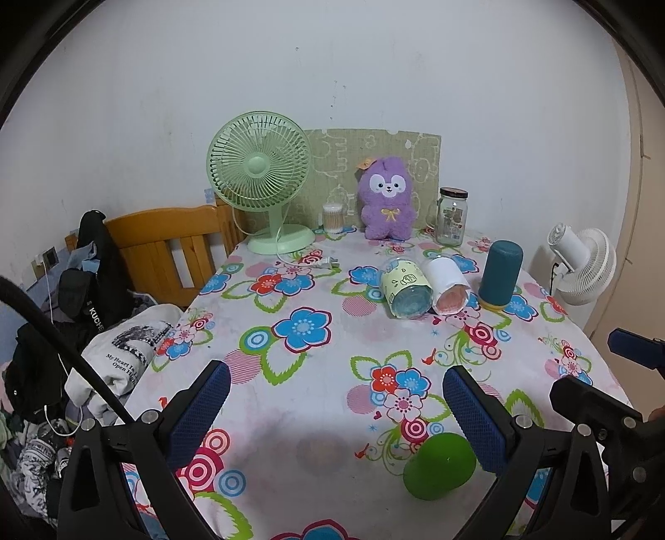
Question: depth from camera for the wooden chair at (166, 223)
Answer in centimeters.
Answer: 66.4 centimeters.

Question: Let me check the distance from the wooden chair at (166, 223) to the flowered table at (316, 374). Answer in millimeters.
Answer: 710 millimeters.

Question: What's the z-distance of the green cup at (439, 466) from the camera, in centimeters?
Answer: 14.3 centimeters.

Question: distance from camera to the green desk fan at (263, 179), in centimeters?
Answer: 45.3 centimeters.

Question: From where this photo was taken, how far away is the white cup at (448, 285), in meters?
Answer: 0.335 meters.

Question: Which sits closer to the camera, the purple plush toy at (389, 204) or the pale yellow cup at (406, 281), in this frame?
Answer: The pale yellow cup.

